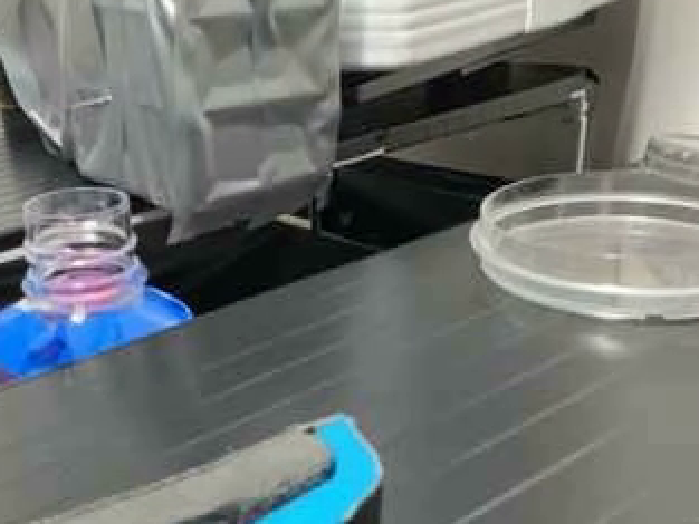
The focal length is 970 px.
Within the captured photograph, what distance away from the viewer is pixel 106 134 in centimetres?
41.4

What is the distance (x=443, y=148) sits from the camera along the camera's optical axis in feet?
2.474

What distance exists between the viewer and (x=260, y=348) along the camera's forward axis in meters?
0.272

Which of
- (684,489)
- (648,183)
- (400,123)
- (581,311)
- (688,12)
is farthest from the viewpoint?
(688,12)

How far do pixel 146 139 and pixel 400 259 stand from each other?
0.409 feet

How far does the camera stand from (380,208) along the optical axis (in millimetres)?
792

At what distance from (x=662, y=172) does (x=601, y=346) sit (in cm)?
10.9

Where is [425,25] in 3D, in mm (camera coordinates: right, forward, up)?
(32, 444, 104)

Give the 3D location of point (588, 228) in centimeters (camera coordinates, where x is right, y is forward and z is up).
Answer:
(8.2, 35.6, 1.1)

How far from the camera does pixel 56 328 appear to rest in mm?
284

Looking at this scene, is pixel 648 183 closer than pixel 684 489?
No

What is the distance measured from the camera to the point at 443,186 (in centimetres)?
74.7

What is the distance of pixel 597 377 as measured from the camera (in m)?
0.254

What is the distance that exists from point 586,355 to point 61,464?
13.8cm

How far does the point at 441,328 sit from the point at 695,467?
86 millimetres

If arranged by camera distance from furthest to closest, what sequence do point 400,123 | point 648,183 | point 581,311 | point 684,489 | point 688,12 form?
point 688,12 → point 400,123 → point 648,183 → point 581,311 → point 684,489

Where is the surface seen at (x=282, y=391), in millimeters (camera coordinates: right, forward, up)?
(-17, 247, -33)

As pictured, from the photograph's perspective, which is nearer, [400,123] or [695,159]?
[695,159]

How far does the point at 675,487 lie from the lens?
20.7 centimetres

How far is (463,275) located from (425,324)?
0.133 feet

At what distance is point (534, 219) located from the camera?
35.7 cm

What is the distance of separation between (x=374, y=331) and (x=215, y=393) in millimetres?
56
